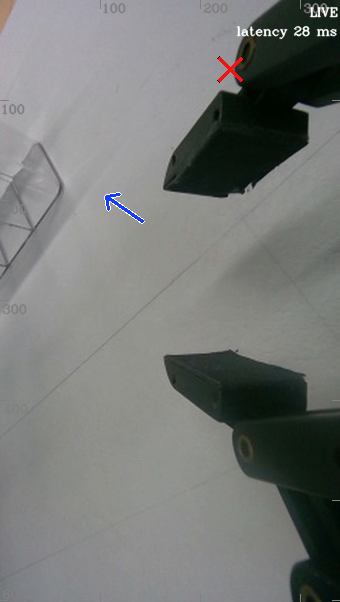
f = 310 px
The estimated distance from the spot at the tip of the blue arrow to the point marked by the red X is 10 cm.
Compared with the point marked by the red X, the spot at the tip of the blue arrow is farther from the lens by 4 cm.
